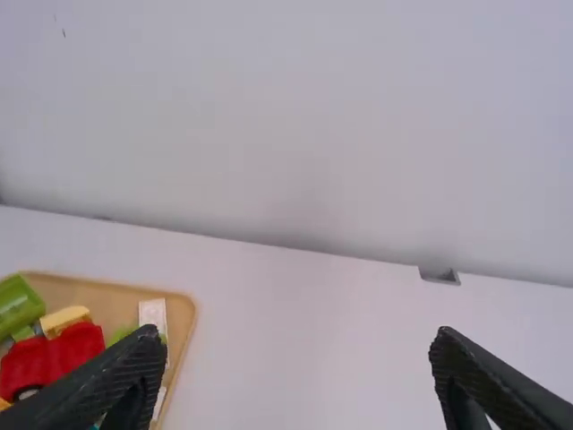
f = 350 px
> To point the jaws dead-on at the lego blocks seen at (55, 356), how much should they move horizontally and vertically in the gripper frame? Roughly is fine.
left by 10 inches; down by 9 inches
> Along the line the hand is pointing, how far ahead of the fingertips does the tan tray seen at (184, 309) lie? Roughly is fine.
11 inches
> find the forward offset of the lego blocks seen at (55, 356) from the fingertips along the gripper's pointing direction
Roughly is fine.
8 inches
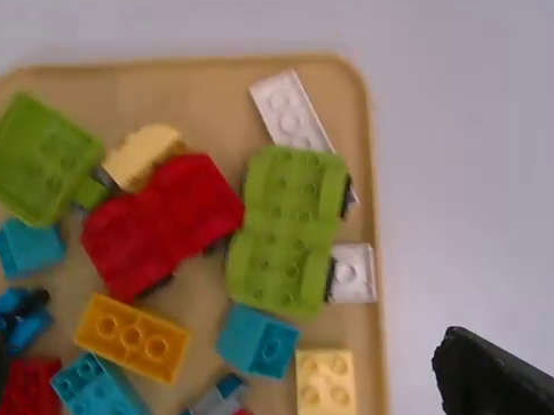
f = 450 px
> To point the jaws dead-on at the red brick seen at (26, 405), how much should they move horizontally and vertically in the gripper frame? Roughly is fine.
left by 4 inches; down by 6 inches
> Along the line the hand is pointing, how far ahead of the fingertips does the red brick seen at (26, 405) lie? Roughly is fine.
4 inches
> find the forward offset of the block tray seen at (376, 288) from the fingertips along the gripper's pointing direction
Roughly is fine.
6 inches
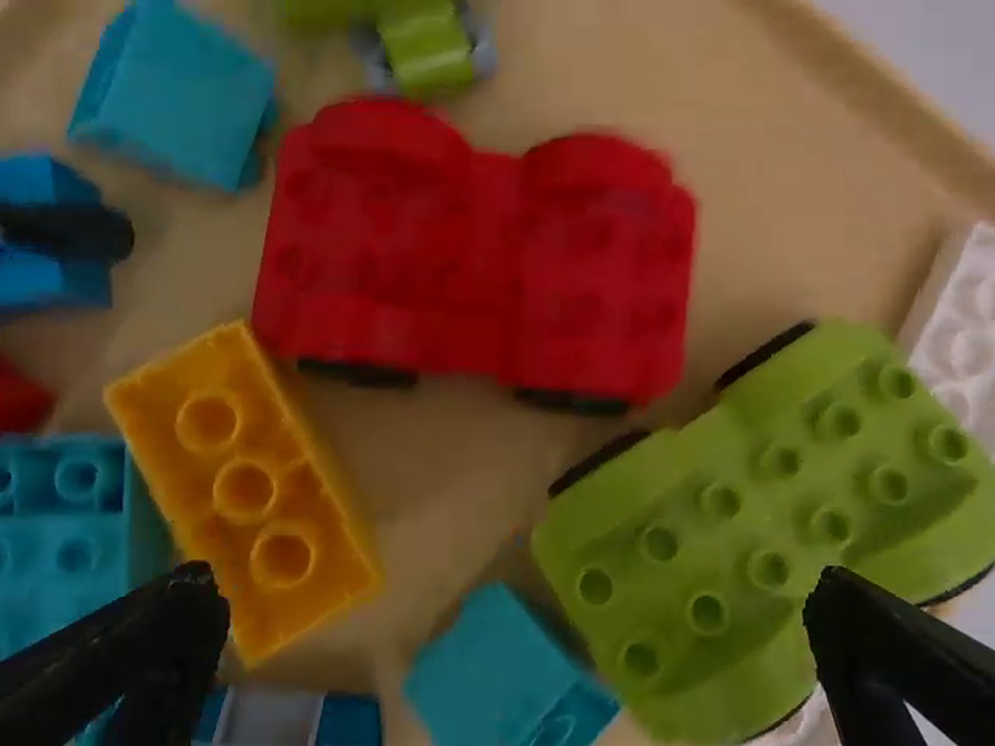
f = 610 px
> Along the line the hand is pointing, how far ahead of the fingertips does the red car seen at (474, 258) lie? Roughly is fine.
2 inches
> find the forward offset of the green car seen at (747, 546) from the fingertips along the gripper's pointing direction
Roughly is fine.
1 inch
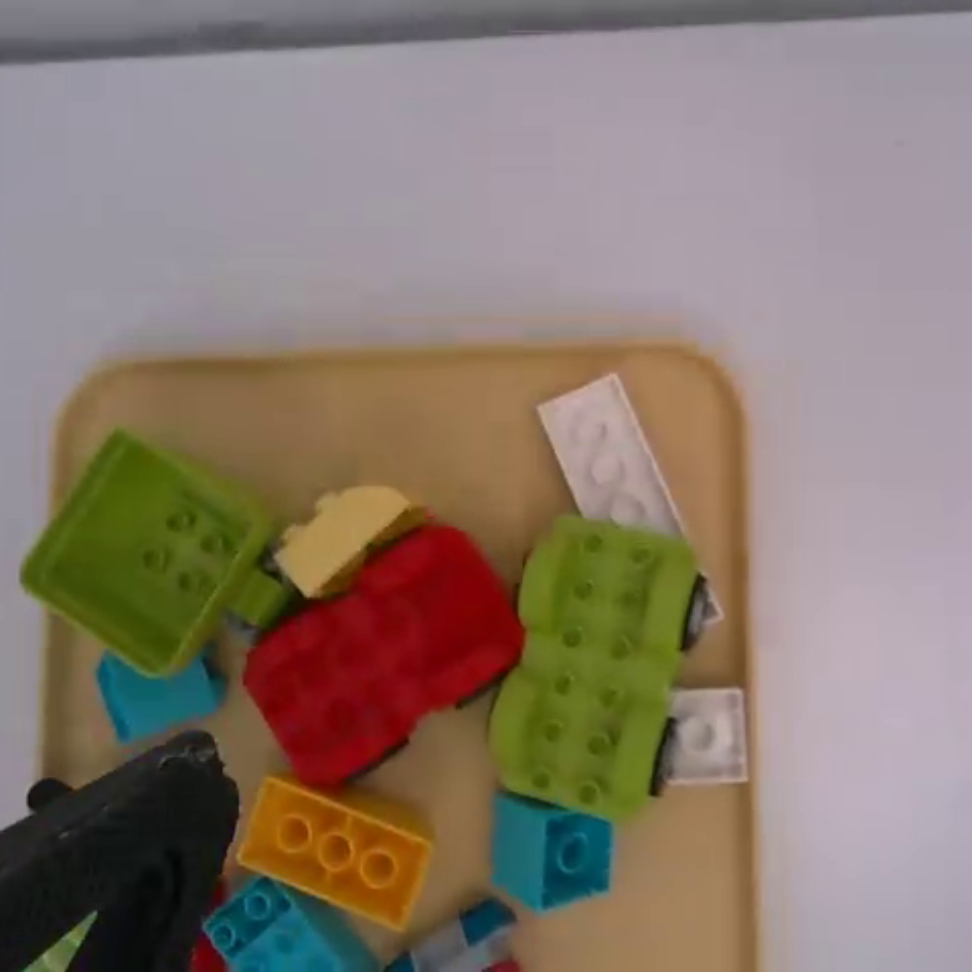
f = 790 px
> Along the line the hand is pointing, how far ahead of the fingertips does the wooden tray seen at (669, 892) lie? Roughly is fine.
5 inches
